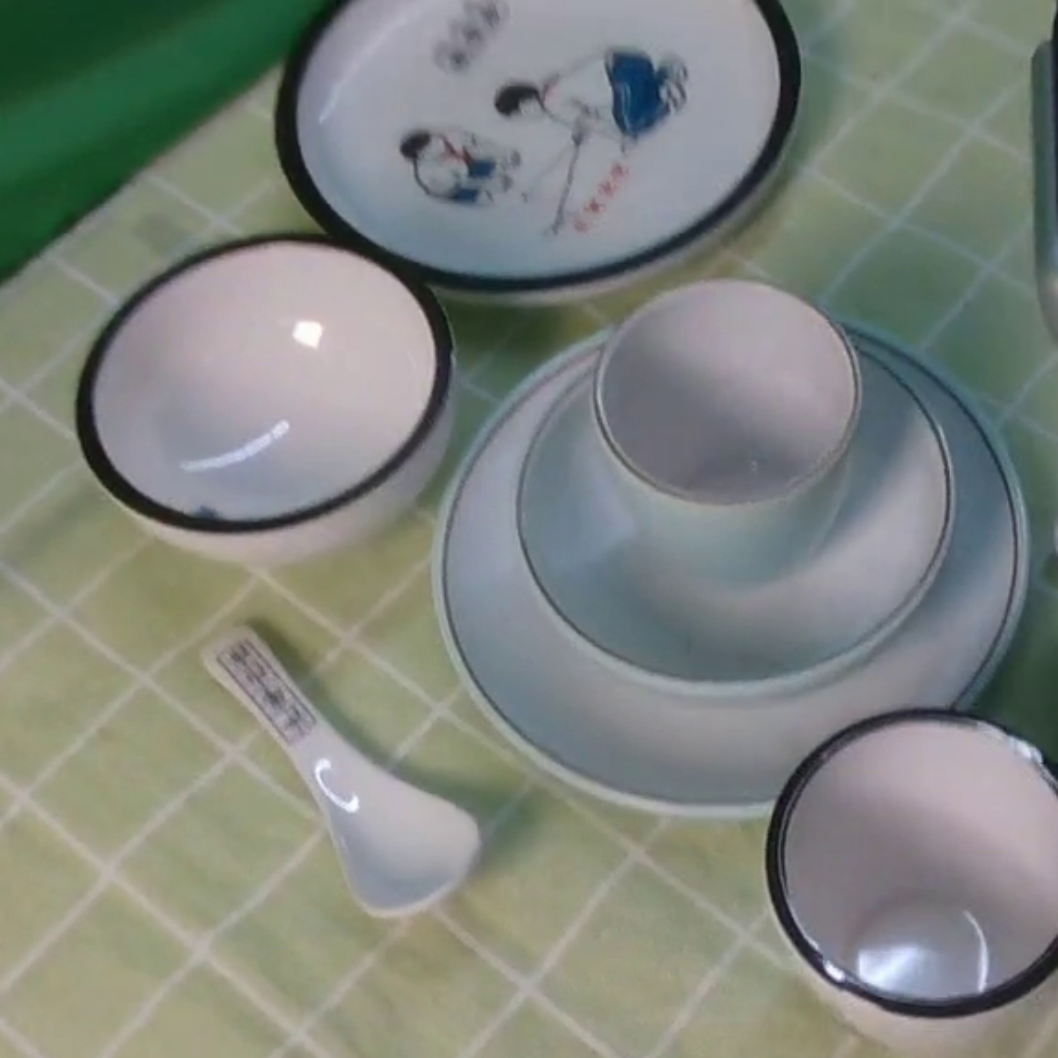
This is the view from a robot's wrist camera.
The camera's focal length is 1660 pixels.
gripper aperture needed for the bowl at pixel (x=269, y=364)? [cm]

11.4 cm.

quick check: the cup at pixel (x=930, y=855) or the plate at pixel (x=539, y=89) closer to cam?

The cup.

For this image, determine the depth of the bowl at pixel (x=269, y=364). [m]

0.534 m.

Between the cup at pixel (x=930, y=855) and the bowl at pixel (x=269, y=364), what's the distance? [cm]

26.7 cm.

